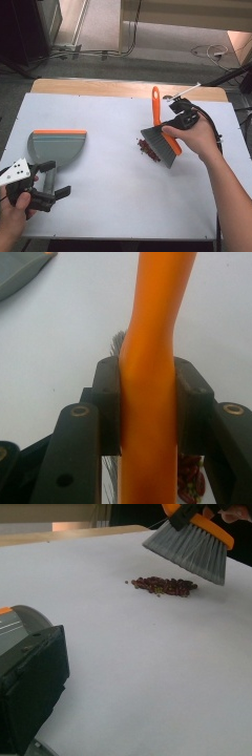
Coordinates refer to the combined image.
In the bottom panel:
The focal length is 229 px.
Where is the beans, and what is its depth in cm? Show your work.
Location: (163, 586)
Edges: (131, 582), (195, 589)
Size in pixels = sqrt((195 - 131)^2 + (589 - 582)^2) = 64 px
Physical size: about 11.6 cm
Depth = focal length * physical size / size in pixels = 229 * 11.6 / 64 = 41.5 cm
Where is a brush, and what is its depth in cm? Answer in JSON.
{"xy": [191, 544], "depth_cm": 33.5}
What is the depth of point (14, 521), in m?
1.370
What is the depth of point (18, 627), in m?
0.227
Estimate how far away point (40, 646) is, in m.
0.074
